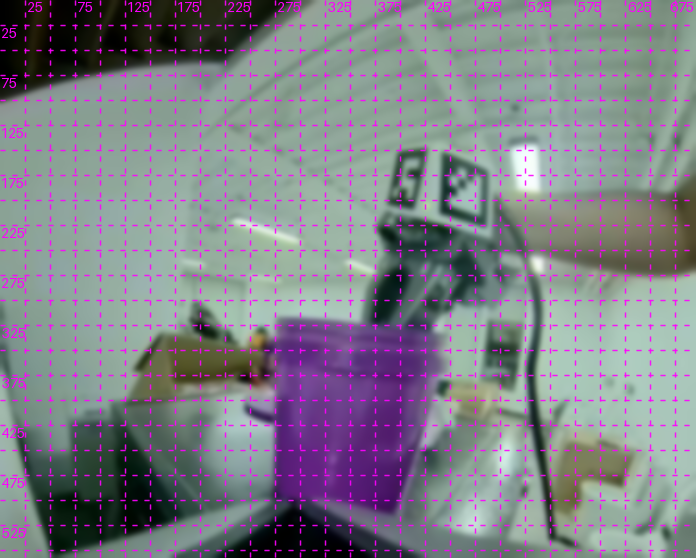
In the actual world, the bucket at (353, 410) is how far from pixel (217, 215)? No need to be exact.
427 cm.
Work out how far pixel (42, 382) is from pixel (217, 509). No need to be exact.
134 cm.
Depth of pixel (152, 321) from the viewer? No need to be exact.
127 cm.
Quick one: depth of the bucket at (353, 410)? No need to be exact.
20 cm.
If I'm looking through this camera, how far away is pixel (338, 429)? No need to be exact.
20 cm.
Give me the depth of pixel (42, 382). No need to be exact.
74 cm.
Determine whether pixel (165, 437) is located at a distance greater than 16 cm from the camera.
Yes.
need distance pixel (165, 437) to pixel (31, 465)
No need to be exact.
131 cm.
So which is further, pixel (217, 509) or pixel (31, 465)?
Pixel (31, 465).
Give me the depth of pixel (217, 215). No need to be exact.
390 cm.
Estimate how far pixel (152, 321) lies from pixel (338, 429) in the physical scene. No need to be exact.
148 cm.
